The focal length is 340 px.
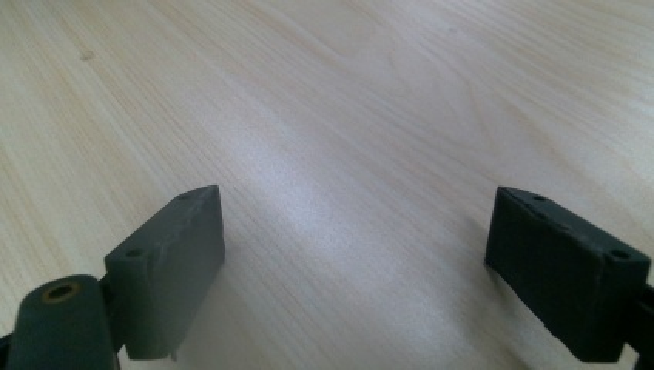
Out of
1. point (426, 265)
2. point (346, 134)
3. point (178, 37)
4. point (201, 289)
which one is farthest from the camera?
point (178, 37)

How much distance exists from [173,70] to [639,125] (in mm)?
186

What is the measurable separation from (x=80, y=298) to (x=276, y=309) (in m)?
0.050

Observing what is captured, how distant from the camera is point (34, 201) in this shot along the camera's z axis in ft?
0.362

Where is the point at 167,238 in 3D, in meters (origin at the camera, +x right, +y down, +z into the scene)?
(-0.031, 0.011, 0.065)

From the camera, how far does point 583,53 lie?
14.7 centimetres

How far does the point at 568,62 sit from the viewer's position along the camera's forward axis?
14.4cm

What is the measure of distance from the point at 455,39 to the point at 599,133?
6.9 centimetres

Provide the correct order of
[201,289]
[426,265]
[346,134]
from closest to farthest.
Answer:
[201,289]
[426,265]
[346,134]

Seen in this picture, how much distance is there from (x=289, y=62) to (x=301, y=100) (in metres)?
0.023

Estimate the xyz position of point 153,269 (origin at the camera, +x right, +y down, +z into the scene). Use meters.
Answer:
(-0.031, 0.015, 0.060)

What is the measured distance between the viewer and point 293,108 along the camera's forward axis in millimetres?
130

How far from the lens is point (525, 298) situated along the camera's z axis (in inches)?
3.01

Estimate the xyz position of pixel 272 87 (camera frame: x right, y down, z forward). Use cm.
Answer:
(-2.2, -4.0, 13.6)

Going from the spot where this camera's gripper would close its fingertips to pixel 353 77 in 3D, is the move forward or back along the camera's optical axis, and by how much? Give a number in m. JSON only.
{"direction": "forward", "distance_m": 0.026}

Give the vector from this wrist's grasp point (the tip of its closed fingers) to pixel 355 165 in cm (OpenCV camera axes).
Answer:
(0.1, -1.3, 0.6)

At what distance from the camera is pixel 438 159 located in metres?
0.119

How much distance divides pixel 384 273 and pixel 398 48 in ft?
0.328

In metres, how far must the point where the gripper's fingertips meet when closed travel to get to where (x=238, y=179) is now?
0.040

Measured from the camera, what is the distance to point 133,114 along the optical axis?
12.9cm

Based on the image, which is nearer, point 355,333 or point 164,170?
point 355,333

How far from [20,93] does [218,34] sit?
0.269 feet

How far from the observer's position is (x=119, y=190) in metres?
0.113

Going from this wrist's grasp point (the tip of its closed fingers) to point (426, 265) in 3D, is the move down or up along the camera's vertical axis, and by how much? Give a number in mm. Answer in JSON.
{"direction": "down", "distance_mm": 18}

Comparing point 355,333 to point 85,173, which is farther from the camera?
point 85,173

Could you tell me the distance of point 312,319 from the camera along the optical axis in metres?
0.093

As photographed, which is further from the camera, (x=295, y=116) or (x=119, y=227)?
(x=295, y=116)
